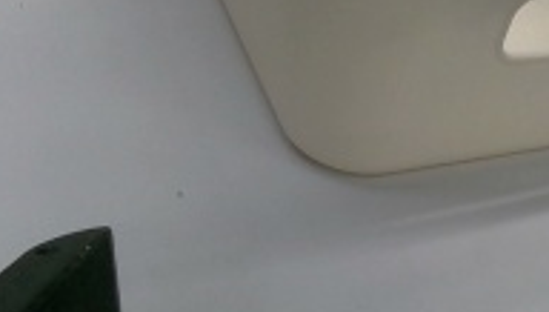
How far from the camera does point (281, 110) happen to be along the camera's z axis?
0.24 metres

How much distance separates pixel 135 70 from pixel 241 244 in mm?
106

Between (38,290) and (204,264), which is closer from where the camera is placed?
(38,290)

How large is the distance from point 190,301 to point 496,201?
0.386 ft

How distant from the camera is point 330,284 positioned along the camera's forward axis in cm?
19.3

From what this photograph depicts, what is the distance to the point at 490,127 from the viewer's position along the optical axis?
0.726ft

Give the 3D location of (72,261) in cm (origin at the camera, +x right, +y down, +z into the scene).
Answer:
(-2.7, 1.4, 8.4)

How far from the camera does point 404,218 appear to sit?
21.6 centimetres

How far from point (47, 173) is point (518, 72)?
164 mm

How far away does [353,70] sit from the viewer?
19.4cm

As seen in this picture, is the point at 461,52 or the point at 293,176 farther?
the point at 293,176

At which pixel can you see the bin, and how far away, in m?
(398,58), 0.188 m

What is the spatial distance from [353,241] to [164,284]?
63mm

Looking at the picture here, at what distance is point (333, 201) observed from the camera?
0.722 ft

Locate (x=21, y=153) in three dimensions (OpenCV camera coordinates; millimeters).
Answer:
(-90, 0, 229)

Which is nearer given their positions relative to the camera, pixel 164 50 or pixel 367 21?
pixel 367 21

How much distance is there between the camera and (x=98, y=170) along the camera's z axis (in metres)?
0.23

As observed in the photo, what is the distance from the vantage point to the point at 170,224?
0.681 feet
